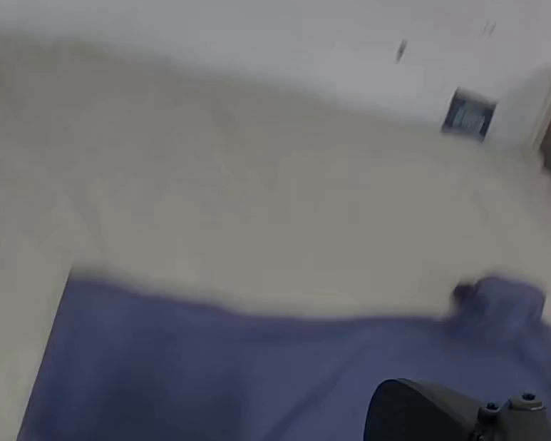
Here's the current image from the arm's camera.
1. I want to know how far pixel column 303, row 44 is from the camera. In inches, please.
The camera is 42 in from pixel column 303, row 44.
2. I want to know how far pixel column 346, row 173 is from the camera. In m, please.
Depth: 0.72 m.
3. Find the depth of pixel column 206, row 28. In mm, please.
Around 1014 mm.
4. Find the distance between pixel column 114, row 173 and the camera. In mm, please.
That's 510 mm.
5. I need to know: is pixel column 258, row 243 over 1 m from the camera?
No.
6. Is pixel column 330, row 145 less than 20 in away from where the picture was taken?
No.
